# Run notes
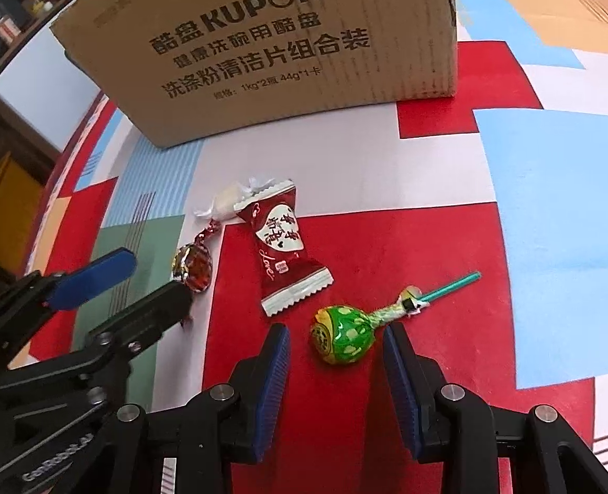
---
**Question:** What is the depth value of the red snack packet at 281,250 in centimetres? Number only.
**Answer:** 14.8

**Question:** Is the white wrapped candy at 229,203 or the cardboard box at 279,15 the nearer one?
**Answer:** cardboard box

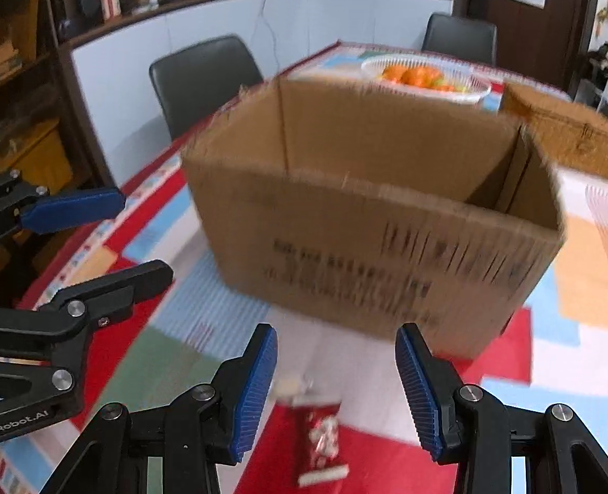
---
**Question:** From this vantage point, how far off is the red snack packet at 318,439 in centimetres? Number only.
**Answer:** 19.6

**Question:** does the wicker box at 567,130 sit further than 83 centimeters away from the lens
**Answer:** No.

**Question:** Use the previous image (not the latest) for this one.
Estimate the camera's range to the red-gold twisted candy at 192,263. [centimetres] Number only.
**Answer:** 16.8

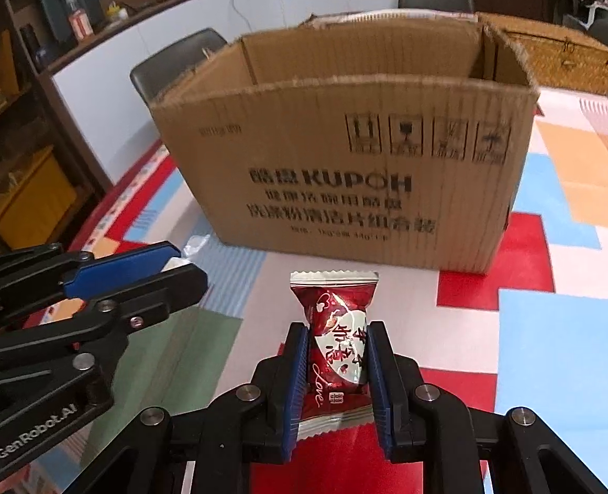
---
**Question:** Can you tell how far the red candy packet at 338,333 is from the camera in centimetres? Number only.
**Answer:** 10.6

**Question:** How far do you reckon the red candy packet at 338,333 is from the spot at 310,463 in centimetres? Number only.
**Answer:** 12.2

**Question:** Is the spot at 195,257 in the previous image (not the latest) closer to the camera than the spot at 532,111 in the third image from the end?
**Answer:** No.

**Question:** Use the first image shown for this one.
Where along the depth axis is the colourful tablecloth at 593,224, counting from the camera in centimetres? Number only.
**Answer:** 11.3

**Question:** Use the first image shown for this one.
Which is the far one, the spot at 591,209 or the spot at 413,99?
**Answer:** spot at 413,99

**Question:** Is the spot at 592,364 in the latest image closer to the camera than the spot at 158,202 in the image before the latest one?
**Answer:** Yes.

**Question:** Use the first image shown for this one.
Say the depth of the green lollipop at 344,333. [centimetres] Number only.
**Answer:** 11.8

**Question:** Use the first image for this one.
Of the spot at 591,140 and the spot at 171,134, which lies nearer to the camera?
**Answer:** spot at 591,140

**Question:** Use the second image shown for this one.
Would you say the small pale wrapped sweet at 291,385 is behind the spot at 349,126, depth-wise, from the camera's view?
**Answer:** No.

